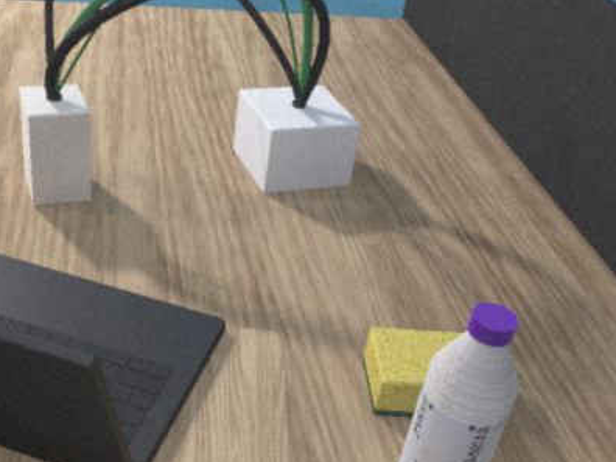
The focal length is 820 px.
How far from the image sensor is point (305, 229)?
3.021 ft

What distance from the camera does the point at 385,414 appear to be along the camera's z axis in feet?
2.27

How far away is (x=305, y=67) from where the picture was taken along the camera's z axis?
38.13 inches

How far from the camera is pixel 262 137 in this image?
0.96 m

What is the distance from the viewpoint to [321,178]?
99.3 cm

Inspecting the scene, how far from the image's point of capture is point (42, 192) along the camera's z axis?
2.870ft

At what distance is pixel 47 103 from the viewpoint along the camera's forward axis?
0.85 metres

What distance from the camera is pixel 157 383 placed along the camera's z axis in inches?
26.12

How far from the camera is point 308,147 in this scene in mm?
960

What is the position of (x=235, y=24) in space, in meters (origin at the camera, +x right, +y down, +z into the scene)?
(-0.129, -0.365, 1.454)
